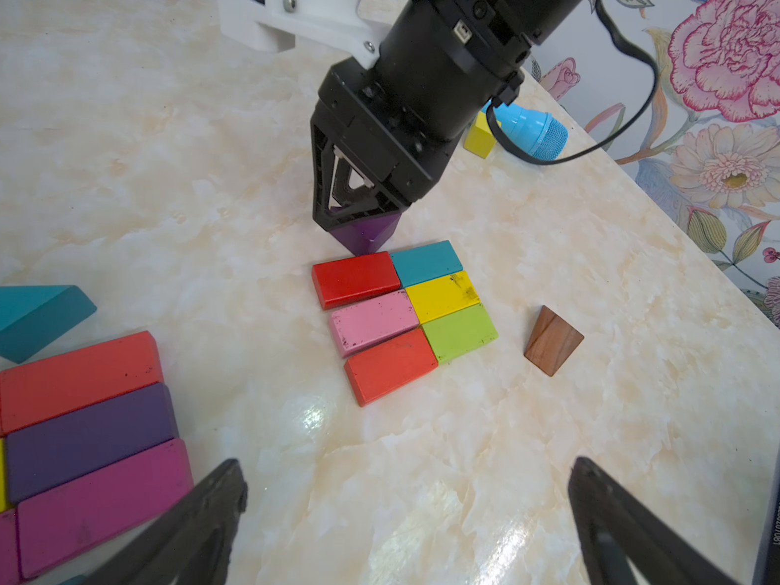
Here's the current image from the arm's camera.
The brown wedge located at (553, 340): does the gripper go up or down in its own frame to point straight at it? In the gripper's frame, pointing straight at the brown wedge located at (553, 340) requires the gripper to move down.
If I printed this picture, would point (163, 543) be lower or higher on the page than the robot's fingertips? In the picture, point (163, 543) appears lower than the robot's fingertips.
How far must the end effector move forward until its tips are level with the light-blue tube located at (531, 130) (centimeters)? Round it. I'd say 35 centimeters.
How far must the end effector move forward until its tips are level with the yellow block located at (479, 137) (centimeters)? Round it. I'd say 34 centimeters.
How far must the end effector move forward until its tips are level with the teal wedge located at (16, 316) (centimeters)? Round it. I'd say 8 centimeters.
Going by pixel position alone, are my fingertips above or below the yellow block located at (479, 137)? In the frame, the fingertips are below the yellow block located at (479, 137).
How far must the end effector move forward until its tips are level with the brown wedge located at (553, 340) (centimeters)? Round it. I'd say 17 centimeters.
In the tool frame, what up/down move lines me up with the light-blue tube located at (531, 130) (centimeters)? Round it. Go 7 centimeters up.
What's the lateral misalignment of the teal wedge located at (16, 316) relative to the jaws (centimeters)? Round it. About 19 centimeters left, I think.
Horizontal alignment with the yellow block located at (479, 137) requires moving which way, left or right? Right.
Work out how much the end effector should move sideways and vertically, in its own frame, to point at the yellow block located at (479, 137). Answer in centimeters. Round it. It's 8 centimeters right and 6 centimeters up in the gripper's frame.
